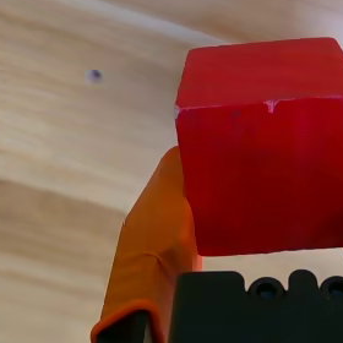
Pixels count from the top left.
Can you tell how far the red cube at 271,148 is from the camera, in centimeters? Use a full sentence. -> In camera coordinates, the red cube at 271,148 has a depth of 10.8 centimeters.
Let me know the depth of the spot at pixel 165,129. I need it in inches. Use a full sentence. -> The z-distance from the camera to the spot at pixel 165,129 is 7.2 inches.
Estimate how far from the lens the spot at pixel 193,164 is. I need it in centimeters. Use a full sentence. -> The estimated depth of the spot at pixel 193,164 from the camera is 11.2 centimeters.
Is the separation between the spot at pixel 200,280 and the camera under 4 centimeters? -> No
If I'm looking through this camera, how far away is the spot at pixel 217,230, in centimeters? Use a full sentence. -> The estimated depth of the spot at pixel 217,230 from the camera is 12.1 centimeters.
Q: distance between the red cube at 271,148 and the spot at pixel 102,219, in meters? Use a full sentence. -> The real-world distance between the red cube at 271,148 and the spot at pixel 102,219 is approximately 0.111 meters.
